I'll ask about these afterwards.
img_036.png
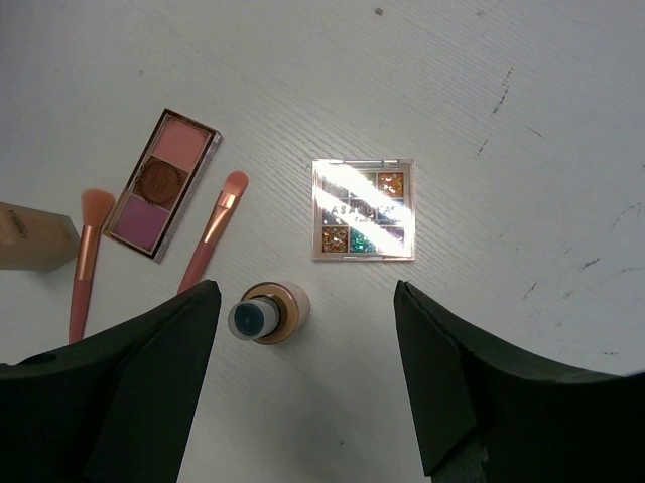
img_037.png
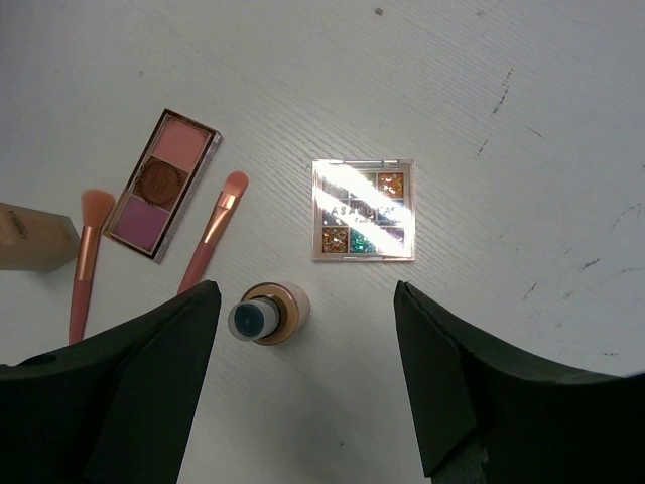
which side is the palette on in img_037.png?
left
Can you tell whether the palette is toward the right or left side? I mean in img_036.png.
left
